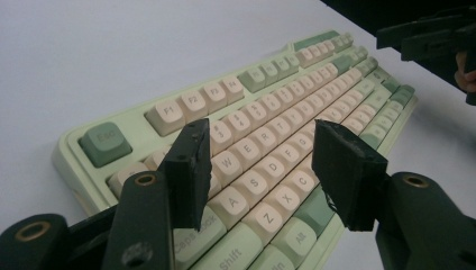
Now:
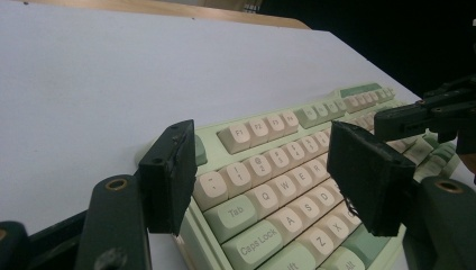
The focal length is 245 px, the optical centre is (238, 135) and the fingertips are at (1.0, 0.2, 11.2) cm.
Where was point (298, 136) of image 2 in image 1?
[243, 103]
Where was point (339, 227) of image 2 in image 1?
[289, 198]
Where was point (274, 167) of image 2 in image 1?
[213, 143]
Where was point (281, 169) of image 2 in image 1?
[222, 144]
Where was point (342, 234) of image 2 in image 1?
[293, 205]
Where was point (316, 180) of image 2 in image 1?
[264, 150]
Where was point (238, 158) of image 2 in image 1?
[171, 139]
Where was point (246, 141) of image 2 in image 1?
[178, 119]
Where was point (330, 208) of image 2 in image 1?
[280, 178]
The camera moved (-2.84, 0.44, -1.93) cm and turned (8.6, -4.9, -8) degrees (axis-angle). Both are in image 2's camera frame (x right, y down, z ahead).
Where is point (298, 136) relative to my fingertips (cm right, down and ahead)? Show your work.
In image 1: (243, 103)
Lens distortion: small
With the camera's turn undone = (243, 103) rotated by (-8.6, 4.9, 8) degrees = (266, 142)
Disparity in x = 266 - 298 = -32 px
Pixels from centre = 266 - 238 = 28 px
Depth = (focal length * move right - pixels from centre * move ahead) / disparity = (245 * (-2.84) - 28 * (-1.93)) / (-32) = (-695.8 - (-54.04)) / (-32) = -641.76 / (-32) = 20.1 cm
Right of the camera = (x - centre x) * depth / focal length = (298 - 238) * 20.1 / 245 = 4.9 cm
Down from the camera = (y - centre y) * depth / focal length = (136 - 135) * 20.1 / 245 = 0.1 cm
Offset = (right, down, depth) - fingertips = (4.9, 0.1, 20.1) - (1.0, 0.2, 11.2) = (3.9, -0.1, 8.9) cm
Between the fingers? no
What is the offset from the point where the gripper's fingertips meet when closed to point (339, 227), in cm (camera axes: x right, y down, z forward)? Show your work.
In image 1: (289, 198)
Lens distortion: small
With the camera's turn undone = (289, 198) rotated by (-8.6, 4.9, 8) degrees = (302, 250)
Disparity in x = 302 - 339 = -37 px
Pixels from centre = 302 - 238 = 64 px
Depth = (focal length * move right - pixels from centre * move ahead) / disparity = (245 * (-2.84) - 64 * (-1.93)) / (-37) = (-695.8 - (-123.52)) / (-37) = -572.28 / (-37) = 15.5 cm
Right of the camera = (x - centre x) * depth / focal length = (339 - 238) * 15.5 / 245 = 6.4 cm
Down from the camera = (y - centre y) * depth / focal length = (227 - 135) * 15.5 / 245 = 5.8 cm
Offset = (right, down, depth) - fingertips = (6.4, 5.8, 15.5) - (1.0, 0.2, 11.2) = (5.4, 5.6, 4.3) cm
Between the fingers? no
